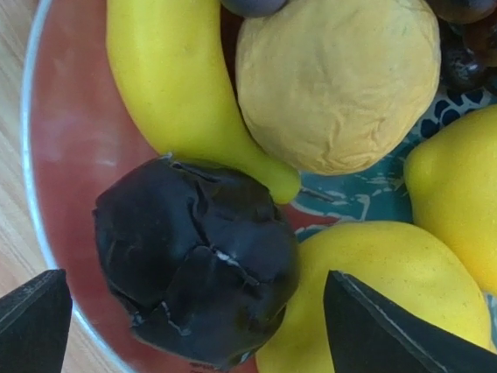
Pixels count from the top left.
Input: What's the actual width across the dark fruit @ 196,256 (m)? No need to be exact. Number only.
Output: 0.05
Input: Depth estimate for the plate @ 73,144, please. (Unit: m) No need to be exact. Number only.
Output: 0.18
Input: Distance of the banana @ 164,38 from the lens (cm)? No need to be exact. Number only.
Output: 15
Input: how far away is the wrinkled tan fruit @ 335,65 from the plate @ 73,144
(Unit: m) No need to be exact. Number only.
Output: 0.08
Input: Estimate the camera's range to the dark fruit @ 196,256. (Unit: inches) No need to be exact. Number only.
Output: 6
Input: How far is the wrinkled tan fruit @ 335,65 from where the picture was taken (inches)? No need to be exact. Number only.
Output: 6
